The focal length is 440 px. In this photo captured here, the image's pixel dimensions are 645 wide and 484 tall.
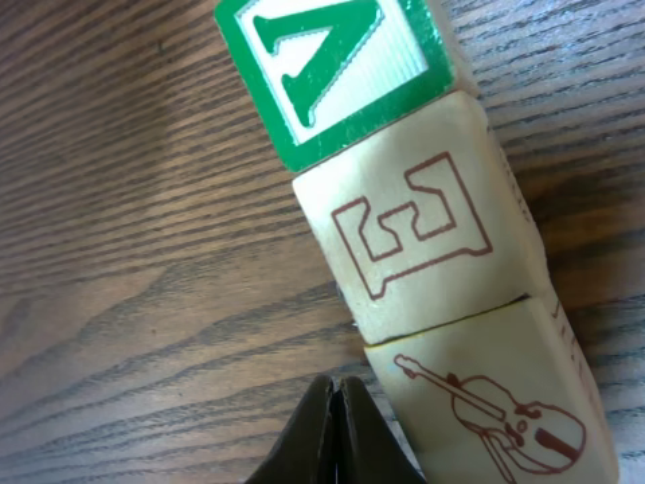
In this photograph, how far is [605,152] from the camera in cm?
7.7

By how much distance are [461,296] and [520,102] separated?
0.138 feet

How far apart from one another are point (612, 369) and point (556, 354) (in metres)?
0.037

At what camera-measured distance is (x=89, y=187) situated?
0.133m

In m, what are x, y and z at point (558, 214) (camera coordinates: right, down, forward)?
(0.045, -0.005, 0.082)

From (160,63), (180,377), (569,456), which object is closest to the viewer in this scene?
(569,456)

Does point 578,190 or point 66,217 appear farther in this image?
point 66,217

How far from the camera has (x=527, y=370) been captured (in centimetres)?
6.1

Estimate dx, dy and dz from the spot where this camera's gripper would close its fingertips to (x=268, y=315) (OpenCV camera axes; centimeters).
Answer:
(-1.7, -1.5, 2.2)

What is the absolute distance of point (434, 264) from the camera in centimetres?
6.3

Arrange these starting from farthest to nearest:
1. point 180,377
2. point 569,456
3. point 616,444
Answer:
1. point 180,377
2. point 616,444
3. point 569,456

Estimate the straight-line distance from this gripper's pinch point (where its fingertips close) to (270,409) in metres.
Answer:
0.036

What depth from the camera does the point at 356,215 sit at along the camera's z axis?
67 millimetres

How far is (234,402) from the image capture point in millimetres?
129

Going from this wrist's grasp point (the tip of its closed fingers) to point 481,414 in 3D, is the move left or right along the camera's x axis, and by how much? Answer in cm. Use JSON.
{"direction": "right", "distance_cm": 2.2}

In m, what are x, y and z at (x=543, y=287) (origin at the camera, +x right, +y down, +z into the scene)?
(0.031, 0.006, 0.060)

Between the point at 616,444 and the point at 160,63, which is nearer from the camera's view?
the point at 616,444

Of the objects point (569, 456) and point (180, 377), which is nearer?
point (569, 456)

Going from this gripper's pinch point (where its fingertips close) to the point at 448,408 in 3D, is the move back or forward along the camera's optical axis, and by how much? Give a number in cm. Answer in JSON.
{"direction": "back", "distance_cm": 2.8}

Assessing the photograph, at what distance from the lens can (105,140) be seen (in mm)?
125

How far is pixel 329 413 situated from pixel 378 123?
49 millimetres

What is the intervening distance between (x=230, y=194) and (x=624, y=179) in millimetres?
86

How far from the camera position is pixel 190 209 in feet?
0.390

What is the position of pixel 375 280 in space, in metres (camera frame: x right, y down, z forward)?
(0.008, 0.006, 0.068)

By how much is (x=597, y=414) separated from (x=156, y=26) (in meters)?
0.124

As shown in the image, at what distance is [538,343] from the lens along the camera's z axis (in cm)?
6.0

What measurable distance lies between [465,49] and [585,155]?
3.0cm
